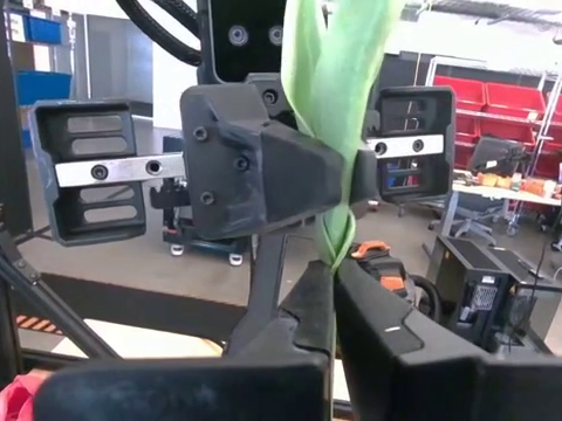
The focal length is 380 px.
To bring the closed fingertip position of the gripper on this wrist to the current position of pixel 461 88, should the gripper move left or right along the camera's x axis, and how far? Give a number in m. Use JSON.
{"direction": "right", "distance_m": 1.817}

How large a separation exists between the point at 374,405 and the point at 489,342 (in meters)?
2.320

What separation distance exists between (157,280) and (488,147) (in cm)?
280.3

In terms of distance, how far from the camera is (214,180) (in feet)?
0.461

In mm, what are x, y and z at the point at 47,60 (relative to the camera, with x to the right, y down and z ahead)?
(-2207, -1425, 3646)

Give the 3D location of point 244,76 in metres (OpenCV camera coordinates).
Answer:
(-0.017, -0.063, 0.178)

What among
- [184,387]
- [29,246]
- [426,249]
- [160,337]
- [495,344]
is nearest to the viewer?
[184,387]

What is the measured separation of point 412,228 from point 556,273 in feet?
4.164

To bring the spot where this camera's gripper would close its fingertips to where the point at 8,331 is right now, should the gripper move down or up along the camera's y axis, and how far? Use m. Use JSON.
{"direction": "down", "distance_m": 0.148}

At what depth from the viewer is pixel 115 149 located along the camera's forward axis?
0.156 meters

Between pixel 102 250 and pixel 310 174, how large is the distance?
9.615 ft

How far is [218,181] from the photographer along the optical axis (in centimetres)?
14.1

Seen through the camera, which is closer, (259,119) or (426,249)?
(259,119)

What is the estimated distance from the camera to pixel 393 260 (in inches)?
70.08

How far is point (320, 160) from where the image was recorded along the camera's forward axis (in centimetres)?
10.0

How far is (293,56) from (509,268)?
2217 millimetres

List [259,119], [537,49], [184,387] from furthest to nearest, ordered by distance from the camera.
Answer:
[537,49] > [259,119] > [184,387]

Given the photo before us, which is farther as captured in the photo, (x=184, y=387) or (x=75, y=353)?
(x=75, y=353)

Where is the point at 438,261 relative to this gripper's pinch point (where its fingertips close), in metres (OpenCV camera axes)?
(0.934, 0.287, 2.122)

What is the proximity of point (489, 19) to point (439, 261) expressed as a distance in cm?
299.1

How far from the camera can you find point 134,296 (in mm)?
2228

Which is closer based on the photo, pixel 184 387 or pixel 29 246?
pixel 184 387

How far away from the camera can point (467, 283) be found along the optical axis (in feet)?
6.276

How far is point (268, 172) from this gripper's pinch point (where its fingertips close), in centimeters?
3.7

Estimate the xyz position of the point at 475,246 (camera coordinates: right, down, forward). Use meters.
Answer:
(1.162, 0.212, 2.195)

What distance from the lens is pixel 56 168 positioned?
0.145m

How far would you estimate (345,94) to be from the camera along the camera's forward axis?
0.329ft
